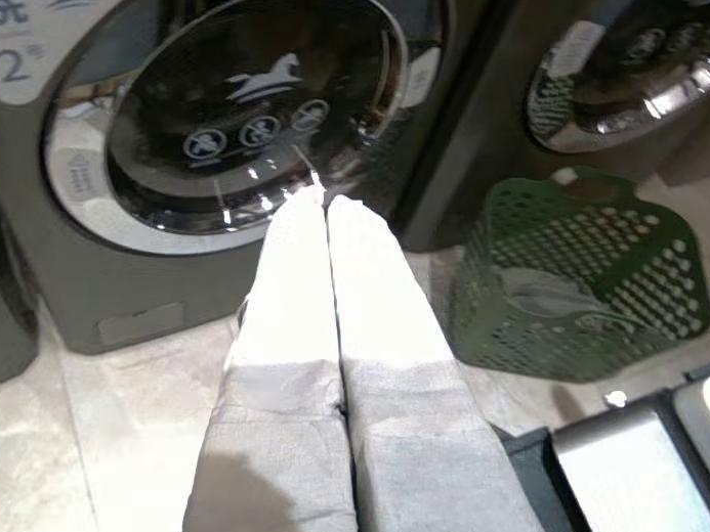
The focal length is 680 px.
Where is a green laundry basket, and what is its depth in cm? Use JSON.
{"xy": [620, 271], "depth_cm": 132.9}
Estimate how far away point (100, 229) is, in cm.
91.4
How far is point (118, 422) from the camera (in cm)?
122.6
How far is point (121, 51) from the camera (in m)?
0.68
